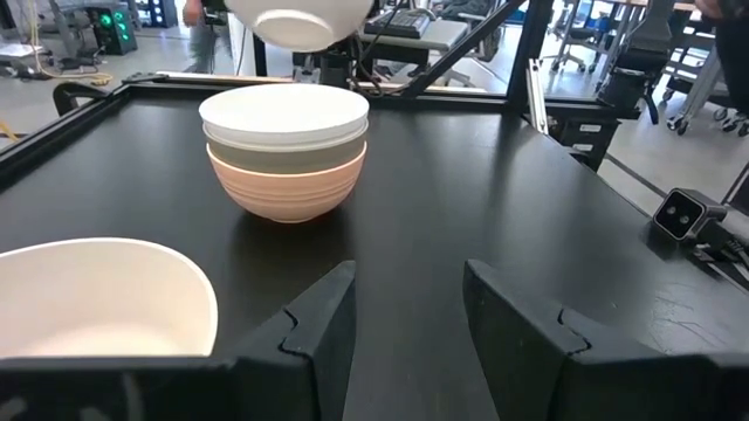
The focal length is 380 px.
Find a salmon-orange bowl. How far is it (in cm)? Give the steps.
Pixel: (287, 198)
Endpoints: (222, 184), (355, 182)
Apparent size = sqrt((355 - 222)^2 + (184 - 182)^2) = 133 px
Real size: about 11.9 cm
Distance = focal length * real size / apparent size = 380 * 11.9 / 133 = 34.0 cm
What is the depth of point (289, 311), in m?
0.074
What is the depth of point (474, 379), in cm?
25.5
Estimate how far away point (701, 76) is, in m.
3.544
